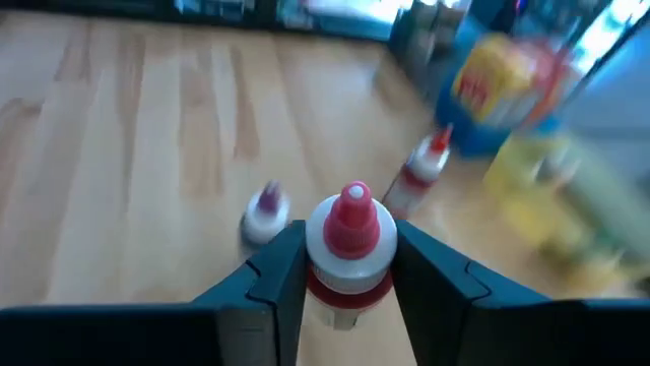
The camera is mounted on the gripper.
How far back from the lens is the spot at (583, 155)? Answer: 42.6 centimeters.
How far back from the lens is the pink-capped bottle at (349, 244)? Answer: 8.7 centimeters.
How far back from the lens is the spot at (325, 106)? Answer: 46.3 centimeters.
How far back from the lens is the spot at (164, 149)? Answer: 34.7 centimeters.
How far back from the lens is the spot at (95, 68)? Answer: 40.2 centimeters.
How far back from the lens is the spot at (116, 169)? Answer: 31.9 centimeters.
